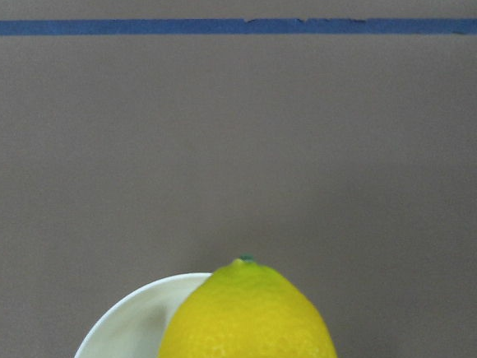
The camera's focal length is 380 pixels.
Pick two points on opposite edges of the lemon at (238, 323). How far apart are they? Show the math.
Physical size ~ 5.9 cm
Edge pixels: (169, 323), (324, 323)
Size in the image = 324 - 169 = 155 px
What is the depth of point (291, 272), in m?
0.205
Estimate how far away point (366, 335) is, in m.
0.198
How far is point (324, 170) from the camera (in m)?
0.211
